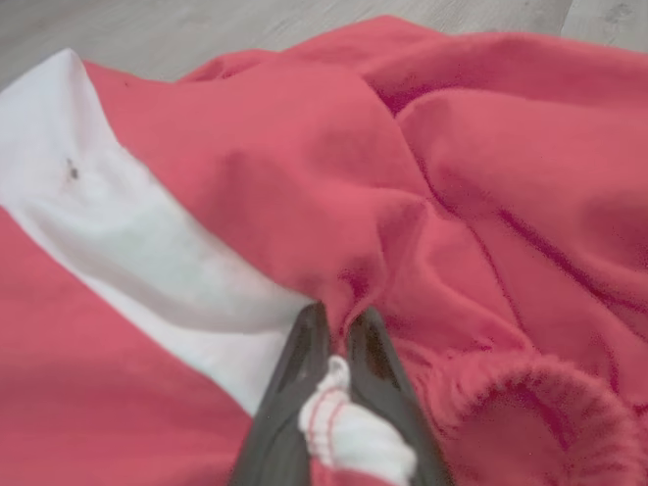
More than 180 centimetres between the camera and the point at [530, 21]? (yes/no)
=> No.
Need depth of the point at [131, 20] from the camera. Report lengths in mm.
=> I'd estimate 1277 millimetres.
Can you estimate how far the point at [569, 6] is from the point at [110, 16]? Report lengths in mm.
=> It comes to 1228 millimetres.
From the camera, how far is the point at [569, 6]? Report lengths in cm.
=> Approximately 132.0 centimetres.
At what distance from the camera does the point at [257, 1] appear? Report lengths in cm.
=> I'd say 135.2 centimetres.
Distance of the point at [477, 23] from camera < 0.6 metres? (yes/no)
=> No.
